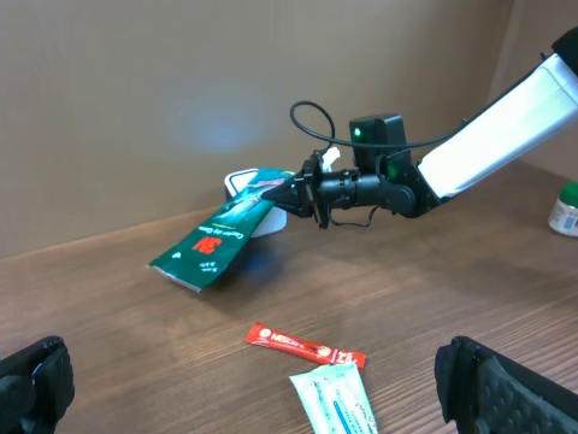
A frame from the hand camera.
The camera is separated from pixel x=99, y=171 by twenty-seven inches.
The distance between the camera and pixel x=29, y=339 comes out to twenty inches.
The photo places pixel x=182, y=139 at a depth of twenty-nine inches.
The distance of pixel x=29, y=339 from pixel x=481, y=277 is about twenty-seven inches.
